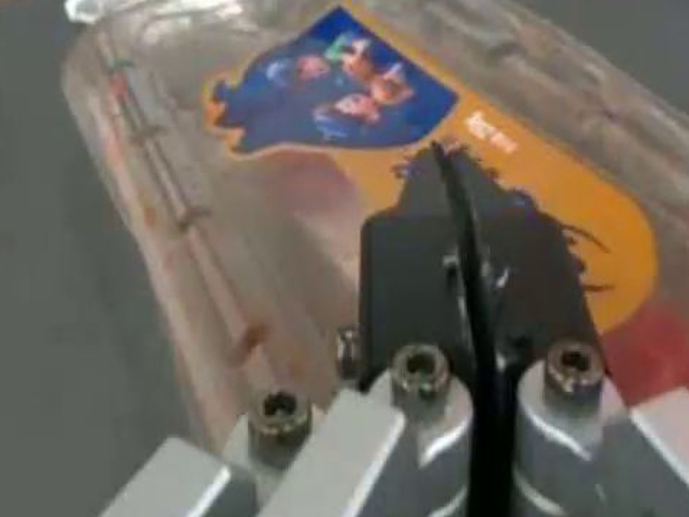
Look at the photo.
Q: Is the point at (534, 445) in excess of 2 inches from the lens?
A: Yes
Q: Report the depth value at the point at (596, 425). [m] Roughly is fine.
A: About 0.09 metres
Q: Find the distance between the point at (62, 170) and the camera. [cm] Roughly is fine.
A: About 23 centimetres
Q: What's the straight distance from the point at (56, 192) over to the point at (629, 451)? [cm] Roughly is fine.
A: About 19 centimetres
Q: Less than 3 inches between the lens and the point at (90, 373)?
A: No
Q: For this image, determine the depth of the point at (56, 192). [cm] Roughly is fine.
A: About 23 centimetres
